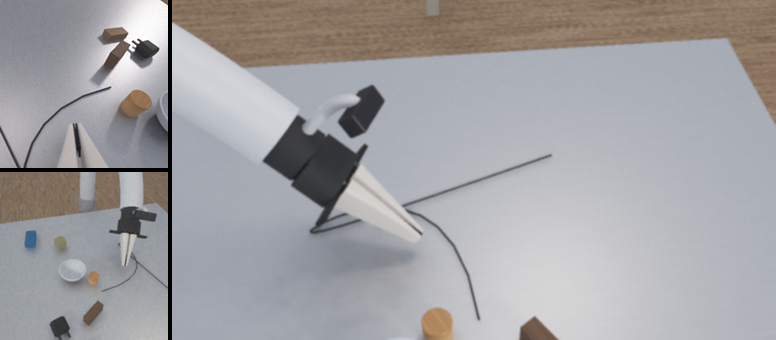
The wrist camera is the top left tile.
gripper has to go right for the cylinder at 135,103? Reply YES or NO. YES
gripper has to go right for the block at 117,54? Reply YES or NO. YES
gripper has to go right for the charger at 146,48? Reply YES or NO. YES
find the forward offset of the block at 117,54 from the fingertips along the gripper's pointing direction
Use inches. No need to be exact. About 5in
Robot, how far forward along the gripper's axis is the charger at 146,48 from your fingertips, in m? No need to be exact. About 0.17m
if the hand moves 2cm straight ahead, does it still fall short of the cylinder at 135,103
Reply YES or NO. YES
